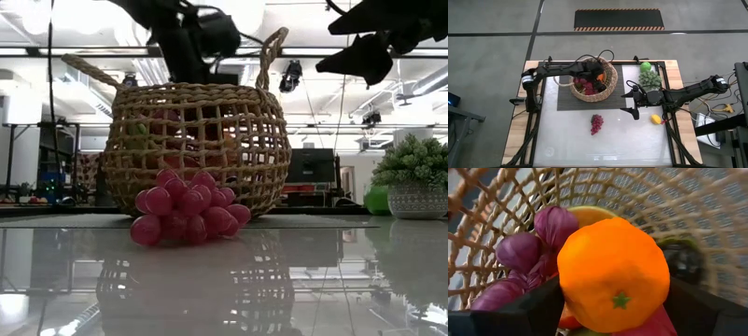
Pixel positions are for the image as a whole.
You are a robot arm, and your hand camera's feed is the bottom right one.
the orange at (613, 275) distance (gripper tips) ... 3 cm
